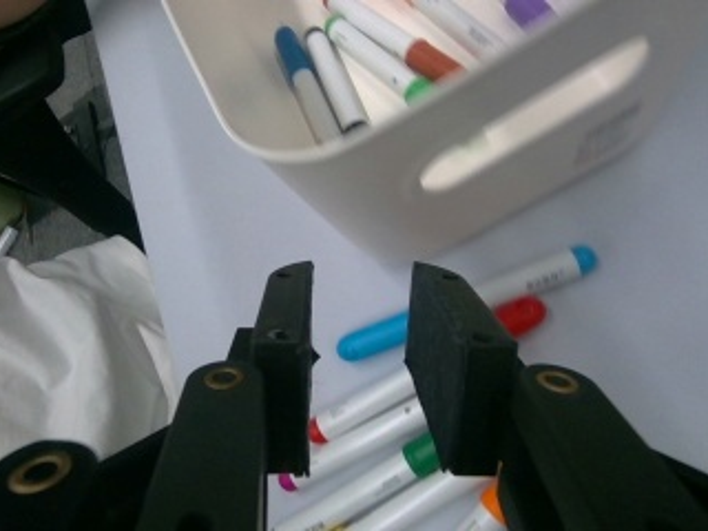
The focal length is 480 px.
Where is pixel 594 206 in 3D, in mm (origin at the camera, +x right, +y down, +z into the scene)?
(122, -30, 256)

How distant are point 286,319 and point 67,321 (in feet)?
1.209

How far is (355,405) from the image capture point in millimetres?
253

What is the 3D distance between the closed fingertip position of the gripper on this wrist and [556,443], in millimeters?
61

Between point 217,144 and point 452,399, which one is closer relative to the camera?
point 452,399

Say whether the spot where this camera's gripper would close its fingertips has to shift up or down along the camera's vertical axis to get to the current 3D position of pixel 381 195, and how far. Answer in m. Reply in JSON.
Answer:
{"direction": "up", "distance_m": 0.031}

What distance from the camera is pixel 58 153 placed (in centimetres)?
49.2

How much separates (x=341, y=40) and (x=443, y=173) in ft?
0.382

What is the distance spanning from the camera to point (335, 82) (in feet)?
0.980

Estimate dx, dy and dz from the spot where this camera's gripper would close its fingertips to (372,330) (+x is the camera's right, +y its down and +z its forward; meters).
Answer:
(0.010, 0.028, 0.146)

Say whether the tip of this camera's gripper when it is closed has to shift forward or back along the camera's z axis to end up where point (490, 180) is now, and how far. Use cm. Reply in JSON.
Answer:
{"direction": "forward", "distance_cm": 9.0}

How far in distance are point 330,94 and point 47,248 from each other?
1356mm

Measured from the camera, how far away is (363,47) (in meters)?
0.303

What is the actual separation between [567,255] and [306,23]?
0.239 meters

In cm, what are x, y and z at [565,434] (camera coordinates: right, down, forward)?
(2.5, 2.1, 6.0)

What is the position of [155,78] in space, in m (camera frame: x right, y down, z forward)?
(-0.163, -0.154, 0.382)

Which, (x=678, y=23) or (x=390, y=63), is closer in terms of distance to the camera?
(x=678, y=23)

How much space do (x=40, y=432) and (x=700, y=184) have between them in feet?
1.489

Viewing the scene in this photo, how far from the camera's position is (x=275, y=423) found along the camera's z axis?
0.250 ft

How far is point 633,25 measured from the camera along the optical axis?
146mm

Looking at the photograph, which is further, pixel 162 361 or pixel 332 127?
pixel 162 361

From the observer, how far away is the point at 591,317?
0.796 feet

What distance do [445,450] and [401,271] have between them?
19.9 cm

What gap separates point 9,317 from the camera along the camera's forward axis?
1.186 feet

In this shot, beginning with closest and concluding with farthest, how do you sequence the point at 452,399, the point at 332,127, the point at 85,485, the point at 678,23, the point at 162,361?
the point at 85,485
the point at 452,399
the point at 678,23
the point at 332,127
the point at 162,361

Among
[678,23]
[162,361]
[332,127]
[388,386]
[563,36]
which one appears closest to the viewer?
[563,36]

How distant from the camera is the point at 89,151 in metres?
1.366
